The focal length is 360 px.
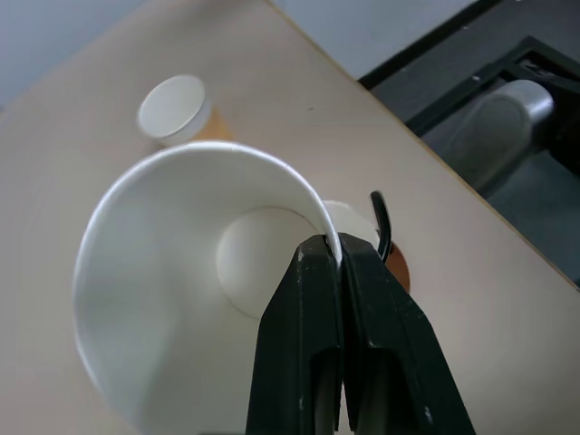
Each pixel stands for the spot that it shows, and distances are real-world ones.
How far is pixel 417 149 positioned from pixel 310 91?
0.137 m

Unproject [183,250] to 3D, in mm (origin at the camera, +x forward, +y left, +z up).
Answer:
(132, 39, -12)

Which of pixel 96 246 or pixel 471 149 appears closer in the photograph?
pixel 96 246

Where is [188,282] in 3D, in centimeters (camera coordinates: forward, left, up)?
(13.6, 3.9, -2.4)

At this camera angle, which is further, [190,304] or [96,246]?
[190,304]

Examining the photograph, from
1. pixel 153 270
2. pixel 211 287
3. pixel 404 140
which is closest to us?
pixel 153 270

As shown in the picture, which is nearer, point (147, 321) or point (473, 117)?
point (147, 321)

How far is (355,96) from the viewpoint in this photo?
0.370 meters

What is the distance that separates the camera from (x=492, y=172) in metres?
0.432

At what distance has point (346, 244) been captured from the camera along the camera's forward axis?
82 mm

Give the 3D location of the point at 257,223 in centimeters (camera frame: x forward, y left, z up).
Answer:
(14.6, 1.3, -0.2)

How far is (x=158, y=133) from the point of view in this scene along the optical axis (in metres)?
0.322

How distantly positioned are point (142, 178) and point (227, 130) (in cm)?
30.3

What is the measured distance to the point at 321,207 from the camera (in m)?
0.083

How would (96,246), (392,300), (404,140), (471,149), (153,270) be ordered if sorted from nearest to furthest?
(392,300) → (96,246) → (153,270) → (404,140) → (471,149)

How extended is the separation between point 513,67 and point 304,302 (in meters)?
1.240

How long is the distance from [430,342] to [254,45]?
18.00 inches

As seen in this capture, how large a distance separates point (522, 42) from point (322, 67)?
3.375 feet

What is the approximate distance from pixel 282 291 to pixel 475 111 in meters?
0.432

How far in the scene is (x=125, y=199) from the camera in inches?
3.62

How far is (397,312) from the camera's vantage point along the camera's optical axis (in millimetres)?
64

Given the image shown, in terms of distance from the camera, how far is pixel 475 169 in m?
0.444

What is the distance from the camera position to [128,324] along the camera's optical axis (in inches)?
4.01
